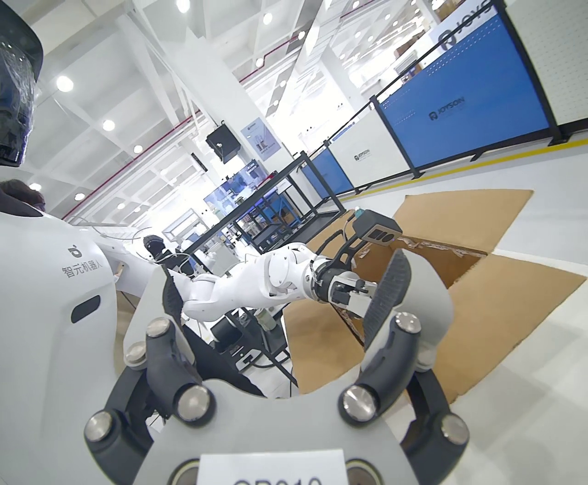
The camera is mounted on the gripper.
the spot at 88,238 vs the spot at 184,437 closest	the spot at 184,437
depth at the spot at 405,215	55.3 centimeters
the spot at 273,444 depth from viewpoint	5.1 centimeters
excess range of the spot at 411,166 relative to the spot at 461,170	56.8 centimeters
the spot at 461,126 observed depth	215.6 centimeters
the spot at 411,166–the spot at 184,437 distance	339.0 centimeters
